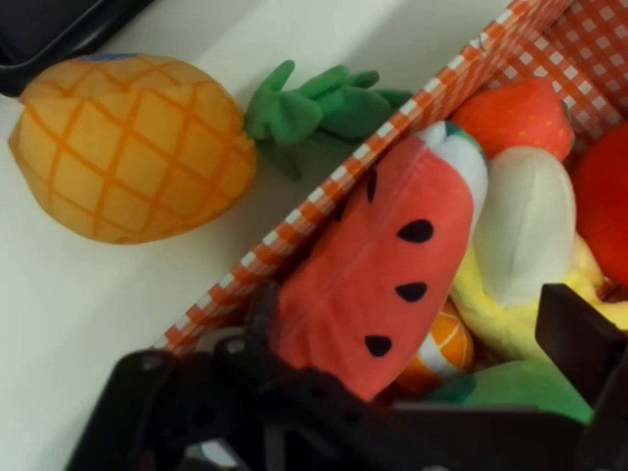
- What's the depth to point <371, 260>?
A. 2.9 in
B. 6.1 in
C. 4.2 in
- B.
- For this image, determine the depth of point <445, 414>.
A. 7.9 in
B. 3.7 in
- B.
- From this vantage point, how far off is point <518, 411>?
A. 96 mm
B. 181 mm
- A.
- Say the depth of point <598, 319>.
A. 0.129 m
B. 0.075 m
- A.
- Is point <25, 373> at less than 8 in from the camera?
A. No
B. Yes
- A.
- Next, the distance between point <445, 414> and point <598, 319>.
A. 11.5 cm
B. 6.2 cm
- B.
